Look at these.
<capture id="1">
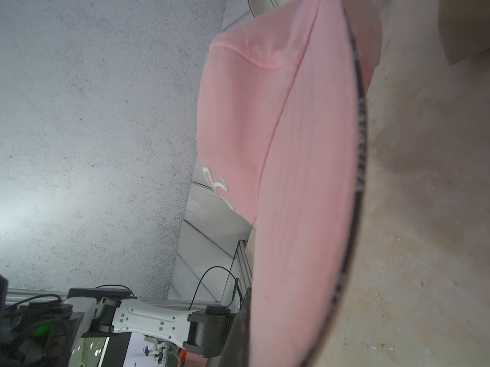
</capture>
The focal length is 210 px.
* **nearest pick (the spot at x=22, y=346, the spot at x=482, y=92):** spot at x=482, y=92
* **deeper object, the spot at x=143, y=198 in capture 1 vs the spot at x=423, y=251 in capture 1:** spot at x=143, y=198 in capture 1
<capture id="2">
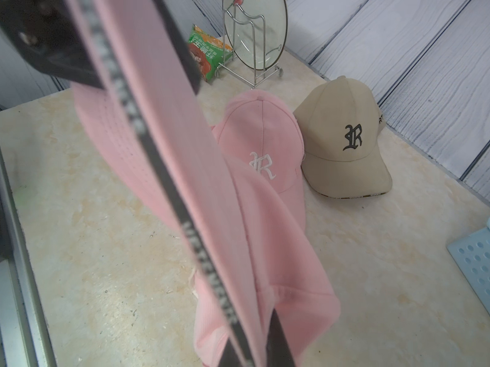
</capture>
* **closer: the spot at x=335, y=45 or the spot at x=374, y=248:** spot at x=374, y=248
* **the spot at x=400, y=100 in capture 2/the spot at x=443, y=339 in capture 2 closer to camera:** spot at x=443, y=339 in capture 2
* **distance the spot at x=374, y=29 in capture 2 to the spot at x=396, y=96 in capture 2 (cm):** 14.0
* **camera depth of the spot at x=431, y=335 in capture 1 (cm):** 16.2
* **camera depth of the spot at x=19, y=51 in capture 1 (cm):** 48.7
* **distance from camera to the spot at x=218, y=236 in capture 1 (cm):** 71.3
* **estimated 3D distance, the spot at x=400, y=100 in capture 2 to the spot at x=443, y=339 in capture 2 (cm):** 42.3
